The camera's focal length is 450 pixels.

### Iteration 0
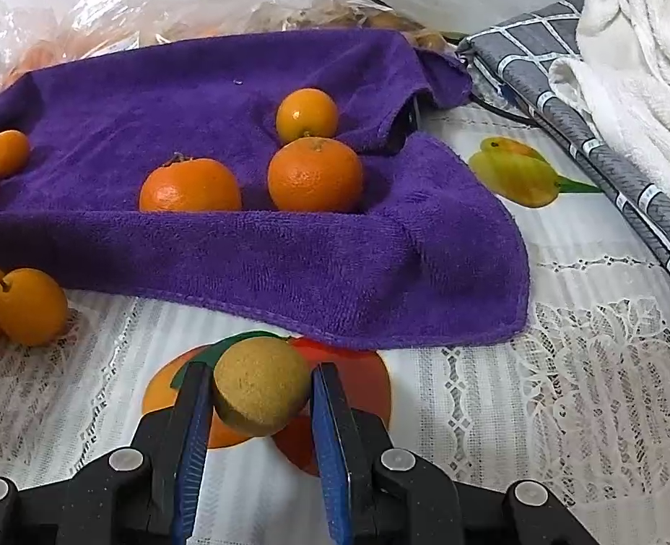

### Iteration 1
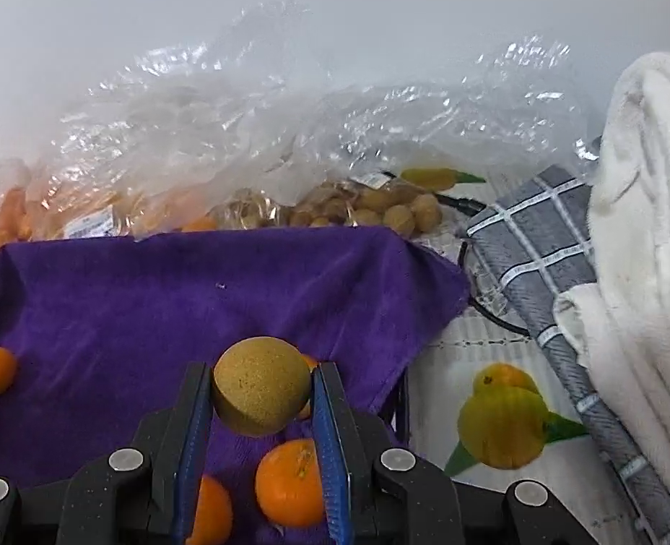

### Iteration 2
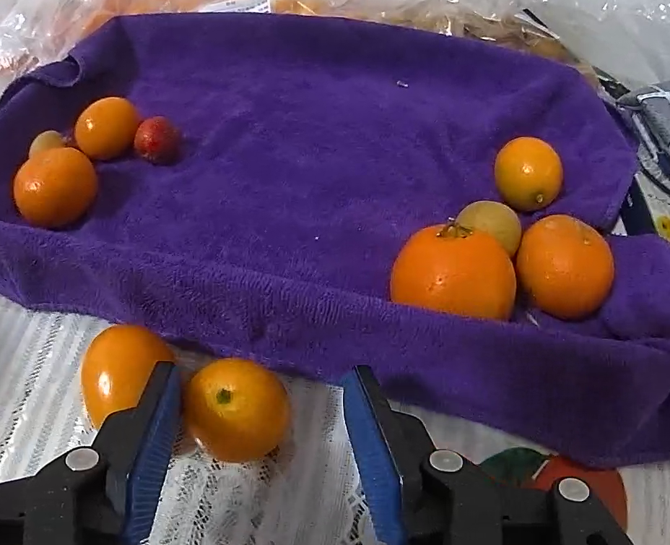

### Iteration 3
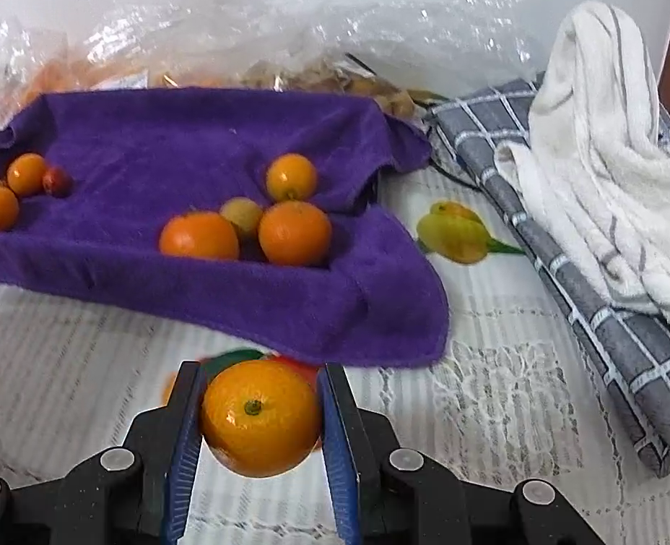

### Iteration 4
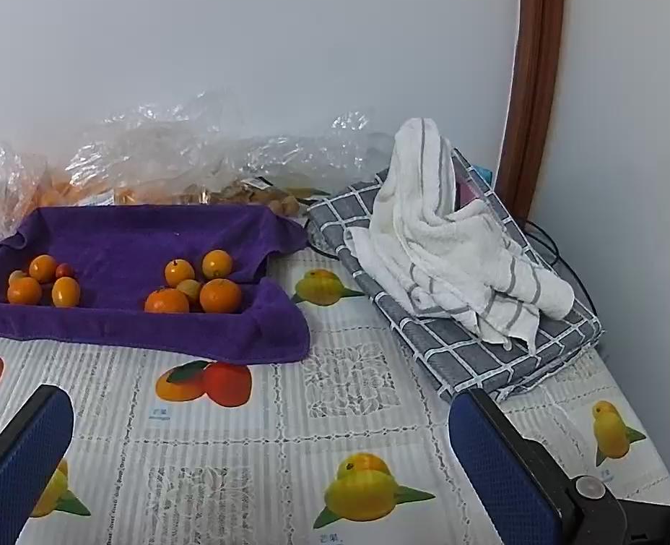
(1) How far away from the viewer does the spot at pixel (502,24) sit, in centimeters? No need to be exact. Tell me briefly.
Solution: About 58cm from the camera.
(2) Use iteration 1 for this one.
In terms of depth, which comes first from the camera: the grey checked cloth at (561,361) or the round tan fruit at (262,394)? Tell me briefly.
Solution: Closer: the round tan fruit
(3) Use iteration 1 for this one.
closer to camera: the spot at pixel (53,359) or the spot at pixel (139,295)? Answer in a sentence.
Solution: That's the spot at pixel (53,359).
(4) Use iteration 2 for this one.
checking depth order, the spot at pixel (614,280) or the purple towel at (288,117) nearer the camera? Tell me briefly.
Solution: Going with the spot at pixel (614,280).
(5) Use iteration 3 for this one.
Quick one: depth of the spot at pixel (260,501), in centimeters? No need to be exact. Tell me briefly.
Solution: 17cm or so.
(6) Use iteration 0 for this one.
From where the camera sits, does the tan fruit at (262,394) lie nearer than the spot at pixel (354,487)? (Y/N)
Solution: N.
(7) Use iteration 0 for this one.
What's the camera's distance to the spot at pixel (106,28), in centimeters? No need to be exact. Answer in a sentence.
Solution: The camera is 31cm from the spot at pixel (106,28).
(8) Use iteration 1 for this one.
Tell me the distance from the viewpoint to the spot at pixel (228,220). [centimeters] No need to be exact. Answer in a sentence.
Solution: I'd estimate 30cm.
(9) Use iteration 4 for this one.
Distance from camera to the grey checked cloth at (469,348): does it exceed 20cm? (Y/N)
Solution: Y.
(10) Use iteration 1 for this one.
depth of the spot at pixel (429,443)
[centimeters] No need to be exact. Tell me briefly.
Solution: Close to 21cm.
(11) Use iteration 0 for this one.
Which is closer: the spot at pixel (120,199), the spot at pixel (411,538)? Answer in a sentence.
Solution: The closer one is the spot at pixel (411,538).
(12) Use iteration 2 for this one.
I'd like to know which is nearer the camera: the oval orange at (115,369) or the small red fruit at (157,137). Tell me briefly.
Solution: Closer: the oval orange
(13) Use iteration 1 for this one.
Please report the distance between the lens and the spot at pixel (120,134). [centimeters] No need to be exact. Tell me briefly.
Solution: Estimated at 32cm.
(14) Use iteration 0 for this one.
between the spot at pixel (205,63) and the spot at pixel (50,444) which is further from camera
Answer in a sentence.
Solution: The spot at pixel (205,63) is the more distant one.
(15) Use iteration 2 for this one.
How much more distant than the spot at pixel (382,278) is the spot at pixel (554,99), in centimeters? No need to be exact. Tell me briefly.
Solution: by 6cm
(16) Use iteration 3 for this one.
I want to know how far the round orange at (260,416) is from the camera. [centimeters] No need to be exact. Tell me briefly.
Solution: Close to 10cm.
